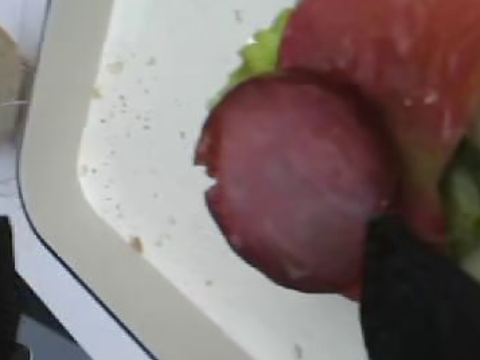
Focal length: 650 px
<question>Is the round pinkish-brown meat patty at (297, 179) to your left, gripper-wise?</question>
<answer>No</answer>
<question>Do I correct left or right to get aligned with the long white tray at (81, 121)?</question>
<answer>Left</answer>
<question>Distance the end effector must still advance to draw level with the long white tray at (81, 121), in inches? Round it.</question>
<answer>6in</answer>
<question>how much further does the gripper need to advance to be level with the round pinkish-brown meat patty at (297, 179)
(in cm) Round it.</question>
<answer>4cm</answer>
